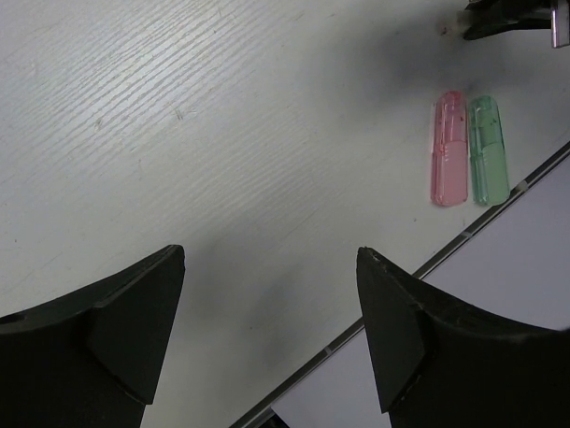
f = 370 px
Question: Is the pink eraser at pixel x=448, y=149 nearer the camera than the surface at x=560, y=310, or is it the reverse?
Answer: pink eraser at pixel x=448, y=149

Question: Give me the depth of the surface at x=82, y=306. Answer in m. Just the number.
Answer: 0.085

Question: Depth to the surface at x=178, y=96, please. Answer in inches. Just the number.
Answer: 9.2

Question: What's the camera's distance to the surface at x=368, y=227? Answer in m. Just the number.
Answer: 0.281

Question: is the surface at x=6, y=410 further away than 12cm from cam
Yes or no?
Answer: no

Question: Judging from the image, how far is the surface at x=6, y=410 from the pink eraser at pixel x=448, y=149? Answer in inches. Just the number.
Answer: 11.2

